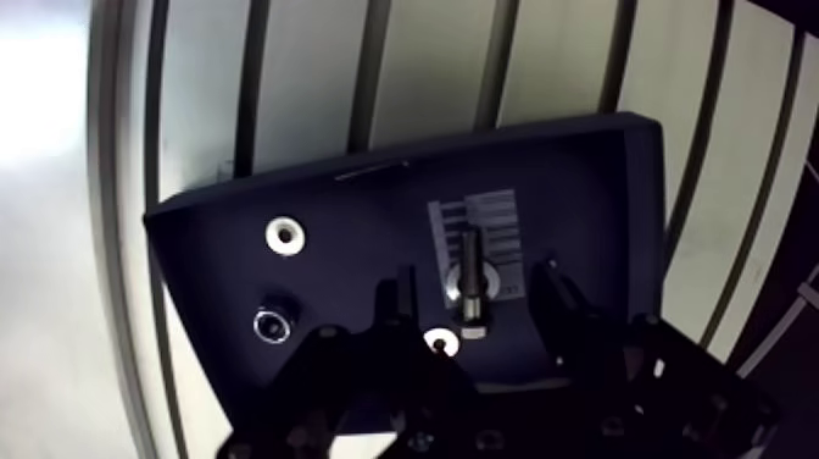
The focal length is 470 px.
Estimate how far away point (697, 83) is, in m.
0.17
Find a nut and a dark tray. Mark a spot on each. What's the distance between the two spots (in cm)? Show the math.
Nut: pixel (271, 325), depth ≈ 21.2 cm
Dark tray: pixel (574, 183), depth ≈ 18.2 cm
Difference in the image plane ≈ 14.7 cm
Depth difference = 21.2 - 18.2 = 3.0 cm
Total distance = √(difference in the image plane² + depth difference²) = √(14.7² + 3.0²) = 15.0 cm
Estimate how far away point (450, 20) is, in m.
0.17
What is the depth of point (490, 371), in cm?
21.8
